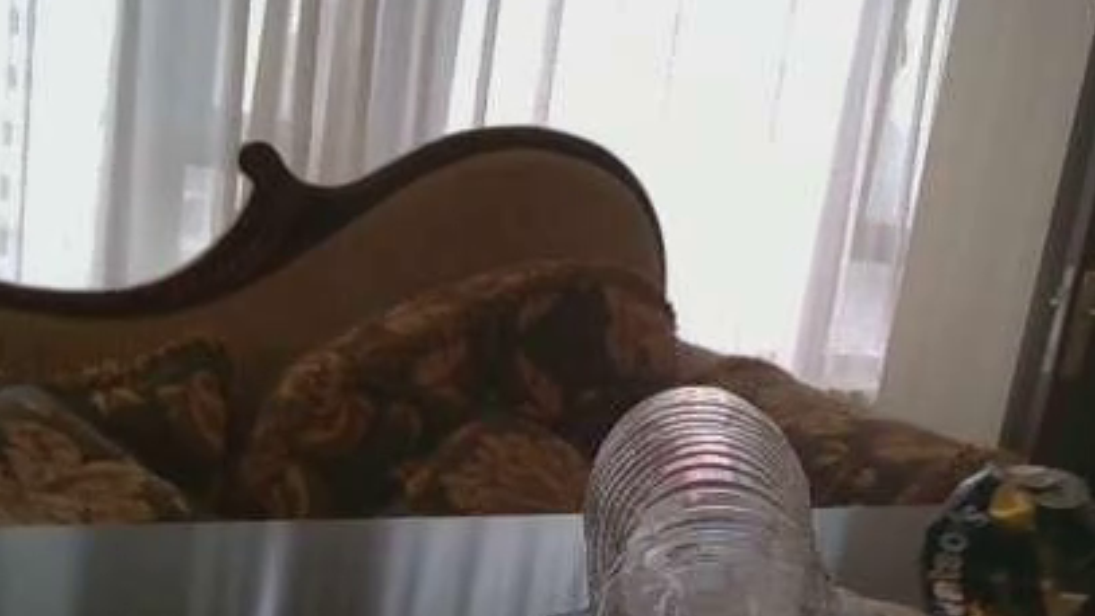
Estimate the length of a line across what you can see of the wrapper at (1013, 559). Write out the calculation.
True size ≈ 8.9 cm
Edges: (921, 563), (1093, 557)
Size in the image = √((1093 - 921)² + (563 - 557)²) = 172 px
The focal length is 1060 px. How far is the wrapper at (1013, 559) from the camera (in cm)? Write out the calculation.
Depth = focal length · true size / size in the image = 1060 · 8.9 / 172 = 54.8 cm
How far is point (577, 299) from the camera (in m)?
1.729
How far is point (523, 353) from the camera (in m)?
1.686
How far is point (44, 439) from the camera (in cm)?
128.4
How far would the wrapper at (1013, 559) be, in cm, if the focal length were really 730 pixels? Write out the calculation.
Depth = focal length · true size / size in the image = 730 · 8.9 / 172 = 37.8 cm
